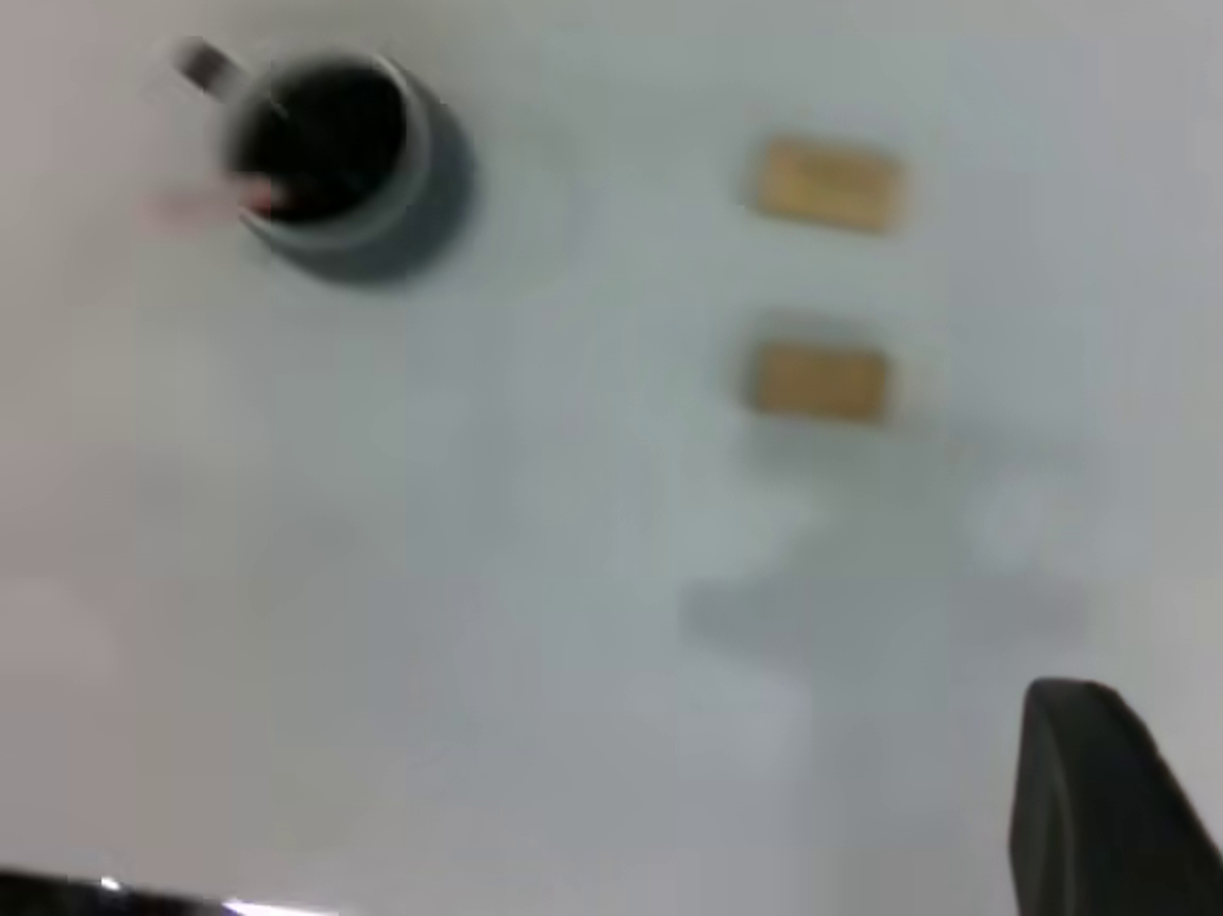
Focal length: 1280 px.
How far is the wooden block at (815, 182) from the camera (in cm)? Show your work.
True size ≈ 6.1 cm
Edges: (762, 173), (898, 196)
Apparent size = √((898 − 762)² + (196 − 173)²) = 138 px
Distance = focal length × true size ÷ apparent size = 1280 × 6.1 ÷ 138 = 56.6 cm
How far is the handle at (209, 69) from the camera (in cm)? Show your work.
True size ≈ 3.0 cm
Edges: (180, 47), (231, 86)
Apparent size = √((231 − 180)² + (86 − 47)²) = 64 px
Distance = focal length × true size ÷ apparent size = 1280 × 3.0 ÷ 64 = 60.0 cm
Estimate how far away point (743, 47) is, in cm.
58.9
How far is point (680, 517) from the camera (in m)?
0.571
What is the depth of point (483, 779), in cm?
56.2
